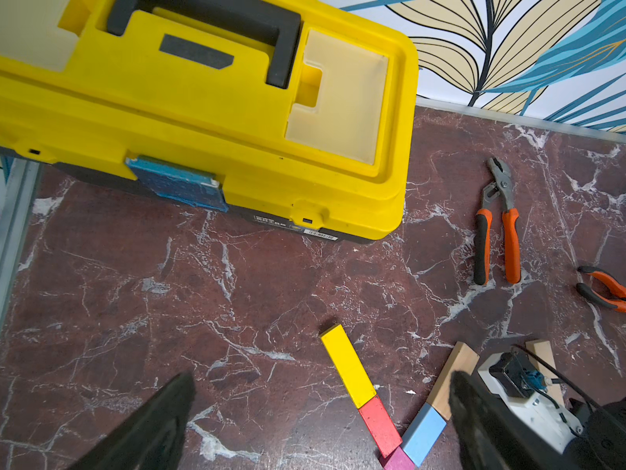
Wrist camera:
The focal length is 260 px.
<question>side-to-side offset of the black handle @ (283,58) from fingertips
No need to be exact.</question>
<answer>Left by 3 cm</answer>
<question>How much up-down offset separates the black handle @ (283,58) from the TCP's approach line in the tool frame? No need to be exact.</question>
<answer>Up by 11 cm</answer>
<question>Where do I need to move, side to side and up and down, to be pointing at the short red block @ (379,424)? No need to be exact.</question>
<answer>Right by 7 cm / down by 25 cm</answer>
